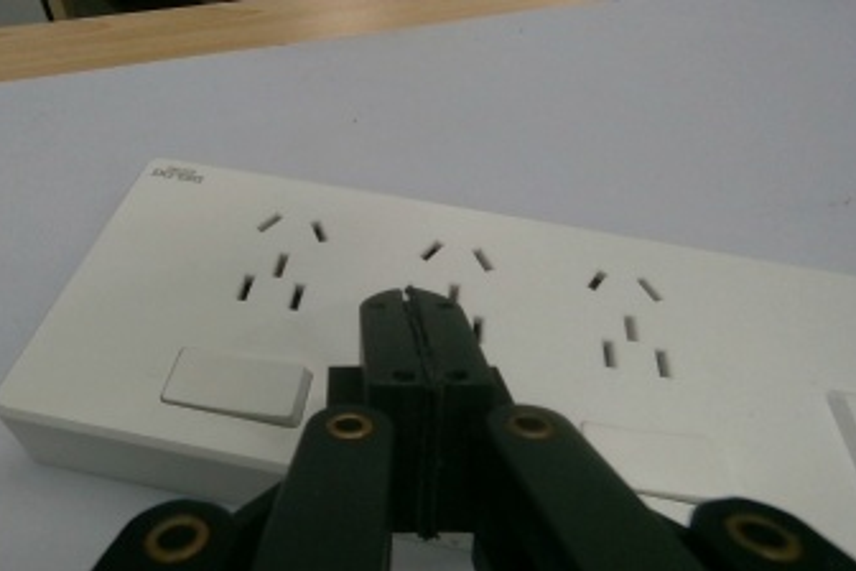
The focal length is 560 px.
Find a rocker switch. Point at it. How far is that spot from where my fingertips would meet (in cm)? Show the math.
Where the fingertips would meet: at (396, 342), depth ≈ 11.4 cm
Rocker switch: at (233, 383), depth ≈ 11.7 cm
Ahead = object depth − fingertip depth = 11.7 − 11.4 = 0.3 cm
Right of the fingertips ≈ -3.4 cm
Down from the fingertips ≈ 0.9 cm
Distance = √(ahead² + right² + down²) = √(0.3² + (-3.4)² + 0.9²) = 3.5 cm
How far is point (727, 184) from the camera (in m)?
0.215
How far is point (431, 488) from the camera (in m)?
0.080
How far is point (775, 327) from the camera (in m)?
0.139
